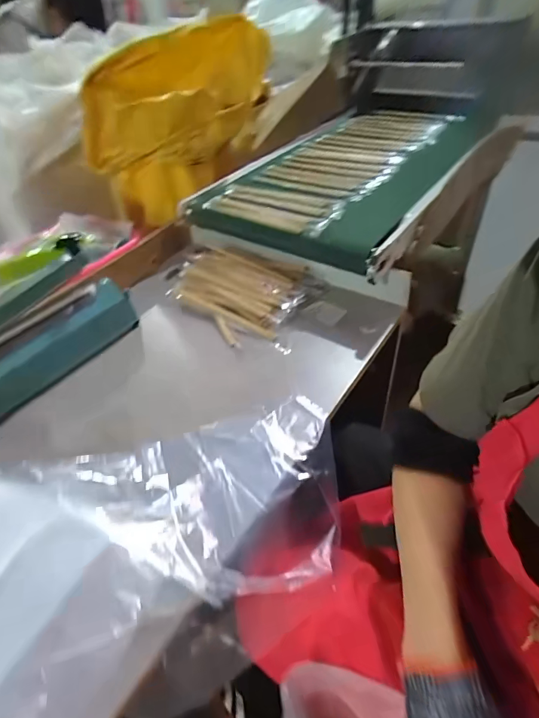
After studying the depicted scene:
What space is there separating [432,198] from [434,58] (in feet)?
2.157

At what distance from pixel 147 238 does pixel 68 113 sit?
0.495 metres

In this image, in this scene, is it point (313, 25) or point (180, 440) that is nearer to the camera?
point (180, 440)

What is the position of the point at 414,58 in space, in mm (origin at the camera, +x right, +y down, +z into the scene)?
(388, -806, 1027)

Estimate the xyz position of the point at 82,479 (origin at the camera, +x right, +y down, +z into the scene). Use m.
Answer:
(-0.209, 0.134, 0.428)

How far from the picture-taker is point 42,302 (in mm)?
564

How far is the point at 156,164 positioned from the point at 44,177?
41.7cm

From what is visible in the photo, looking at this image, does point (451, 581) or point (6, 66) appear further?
point (6, 66)

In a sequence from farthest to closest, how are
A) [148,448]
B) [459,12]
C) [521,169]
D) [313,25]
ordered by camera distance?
[313,25], [459,12], [521,169], [148,448]

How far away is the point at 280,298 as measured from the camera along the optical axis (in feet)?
2.080

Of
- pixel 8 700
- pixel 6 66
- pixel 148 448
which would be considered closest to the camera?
pixel 8 700

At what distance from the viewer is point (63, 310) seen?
58.2 cm

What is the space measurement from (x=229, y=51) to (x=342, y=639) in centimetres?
107.5

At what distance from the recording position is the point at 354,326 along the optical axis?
2.058ft

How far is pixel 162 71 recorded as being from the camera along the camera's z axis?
861mm

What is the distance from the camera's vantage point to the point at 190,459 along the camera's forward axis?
477mm

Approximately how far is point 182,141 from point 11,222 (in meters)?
0.641

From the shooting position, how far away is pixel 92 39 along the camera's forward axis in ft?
3.902

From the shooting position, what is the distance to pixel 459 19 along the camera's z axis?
108.1 centimetres

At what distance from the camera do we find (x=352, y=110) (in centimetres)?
100.8

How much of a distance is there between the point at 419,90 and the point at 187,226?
744 mm

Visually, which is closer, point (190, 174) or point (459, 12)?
point (190, 174)

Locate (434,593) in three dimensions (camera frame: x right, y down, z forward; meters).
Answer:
(0.129, 0.183, 0.298)
